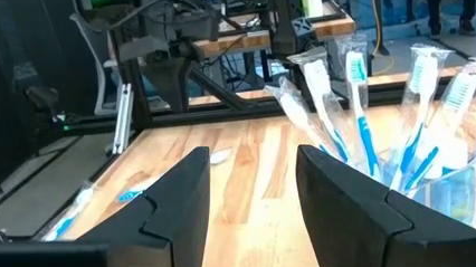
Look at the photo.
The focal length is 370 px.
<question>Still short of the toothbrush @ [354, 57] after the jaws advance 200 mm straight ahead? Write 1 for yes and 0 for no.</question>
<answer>1</answer>
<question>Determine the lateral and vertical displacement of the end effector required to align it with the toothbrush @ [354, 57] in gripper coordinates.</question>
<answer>113 mm to the right, 25 mm down</answer>
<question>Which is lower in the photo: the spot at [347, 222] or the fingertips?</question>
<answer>the spot at [347, 222]</answer>
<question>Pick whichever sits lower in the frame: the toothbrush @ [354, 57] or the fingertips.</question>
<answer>the fingertips</answer>
